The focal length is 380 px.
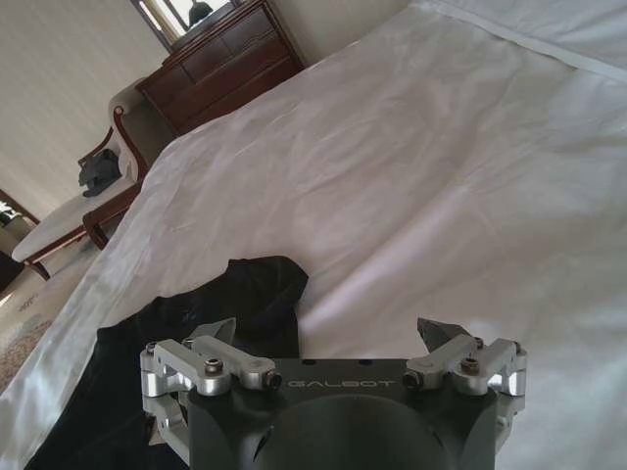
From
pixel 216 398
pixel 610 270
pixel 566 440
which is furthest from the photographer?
pixel 610 270

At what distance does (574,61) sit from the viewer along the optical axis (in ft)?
1.68

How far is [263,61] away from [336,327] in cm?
275.1

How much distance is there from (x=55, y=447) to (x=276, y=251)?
1.229 feet

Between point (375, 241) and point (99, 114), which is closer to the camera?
point (375, 241)

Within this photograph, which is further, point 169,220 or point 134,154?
point 134,154

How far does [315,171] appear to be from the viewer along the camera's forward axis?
69.6cm

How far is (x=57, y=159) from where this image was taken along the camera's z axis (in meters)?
3.67

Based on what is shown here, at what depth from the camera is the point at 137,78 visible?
3.27 meters

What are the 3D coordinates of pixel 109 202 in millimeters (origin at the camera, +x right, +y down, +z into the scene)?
(-926, -168, 1761)

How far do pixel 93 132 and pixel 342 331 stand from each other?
3.89 m

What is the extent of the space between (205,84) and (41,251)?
211.6 cm

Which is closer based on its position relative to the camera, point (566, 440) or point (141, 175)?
point (566, 440)

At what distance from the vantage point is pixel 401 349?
1.128 ft

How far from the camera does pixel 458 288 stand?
369 millimetres

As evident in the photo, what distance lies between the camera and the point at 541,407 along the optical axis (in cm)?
25.9

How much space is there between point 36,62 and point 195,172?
3128 millimetres

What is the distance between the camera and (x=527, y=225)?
1.247ft

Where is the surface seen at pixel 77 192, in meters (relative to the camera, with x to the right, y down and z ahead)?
(-2.373, -0.472, 3.893)

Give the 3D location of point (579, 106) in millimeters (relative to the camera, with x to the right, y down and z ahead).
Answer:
(324, -159, 455)

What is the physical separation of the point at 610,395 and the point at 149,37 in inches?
143.70

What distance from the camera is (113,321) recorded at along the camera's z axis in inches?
26.41

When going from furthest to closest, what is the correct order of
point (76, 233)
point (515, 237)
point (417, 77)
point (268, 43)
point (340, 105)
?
1. point (76, 233)
2. point (268, 43)
3. point (340, 105)
4. point (417, 77)
5. point (515, 237)
